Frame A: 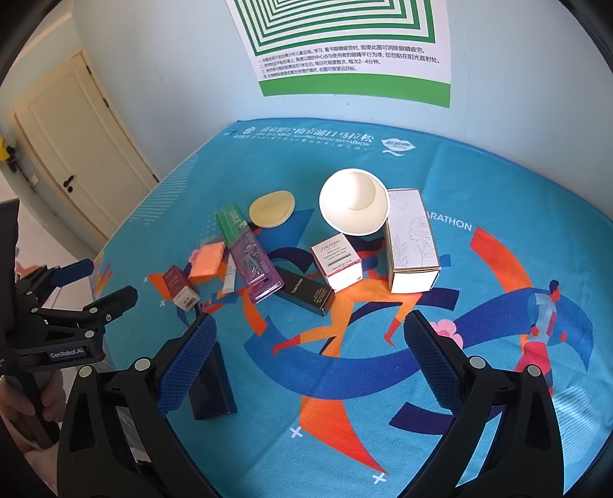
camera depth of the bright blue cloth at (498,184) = 28 cm
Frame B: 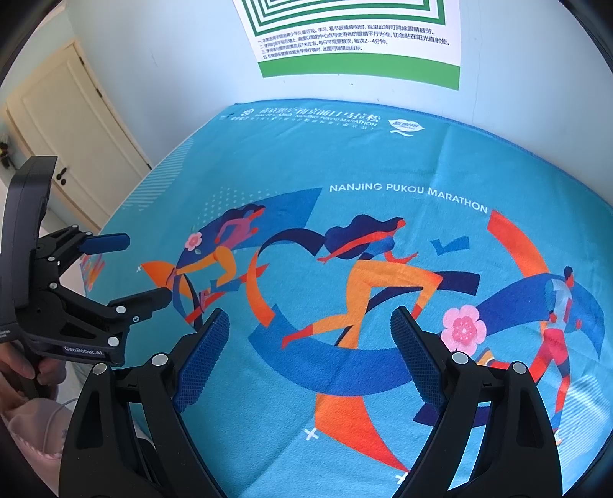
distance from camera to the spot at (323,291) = 23 cm
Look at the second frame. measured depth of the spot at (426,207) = 26 cm
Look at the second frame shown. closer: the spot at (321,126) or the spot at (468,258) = the spot at (468,258)
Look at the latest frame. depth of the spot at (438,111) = 35 cm
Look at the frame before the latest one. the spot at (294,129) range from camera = 52 cm
